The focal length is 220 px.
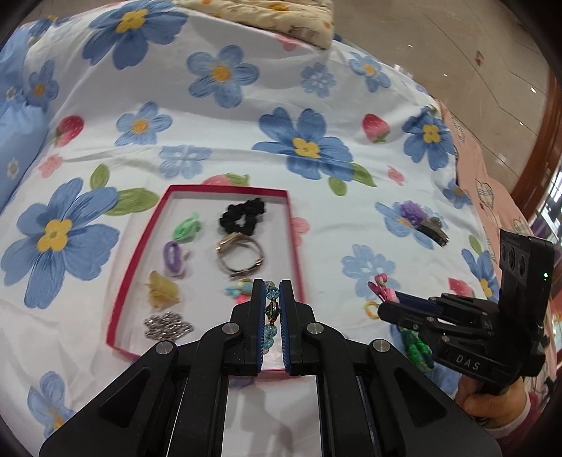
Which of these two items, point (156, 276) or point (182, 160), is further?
point (182, 160)

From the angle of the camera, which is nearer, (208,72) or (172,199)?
(172,199)

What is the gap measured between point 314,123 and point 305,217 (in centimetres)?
35.0

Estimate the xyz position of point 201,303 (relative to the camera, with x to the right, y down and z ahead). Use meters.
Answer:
(-0.083, 0.085, 0.238)

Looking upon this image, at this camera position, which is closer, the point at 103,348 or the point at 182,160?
the point at 103,348

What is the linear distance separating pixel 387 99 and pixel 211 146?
0.604 meters

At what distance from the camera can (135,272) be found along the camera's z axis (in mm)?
238

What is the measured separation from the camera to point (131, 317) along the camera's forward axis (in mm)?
200

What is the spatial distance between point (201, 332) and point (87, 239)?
23.4cm

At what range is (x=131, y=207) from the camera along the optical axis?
316 mm

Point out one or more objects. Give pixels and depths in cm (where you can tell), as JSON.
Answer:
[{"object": "beaded bracelet", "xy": [272, 311]}, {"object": "flowered bedsheet", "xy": [246, 141], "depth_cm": 49.3}]

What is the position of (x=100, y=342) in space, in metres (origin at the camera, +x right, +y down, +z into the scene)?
(-0.195, 0.127, 0.166)

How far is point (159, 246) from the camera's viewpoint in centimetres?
28.2

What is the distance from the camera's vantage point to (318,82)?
0.504 m

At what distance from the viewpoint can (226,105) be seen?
1.515 feet

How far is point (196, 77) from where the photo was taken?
396 millimetres

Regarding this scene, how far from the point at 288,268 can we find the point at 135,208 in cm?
27.2

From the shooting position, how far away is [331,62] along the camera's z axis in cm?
47.4
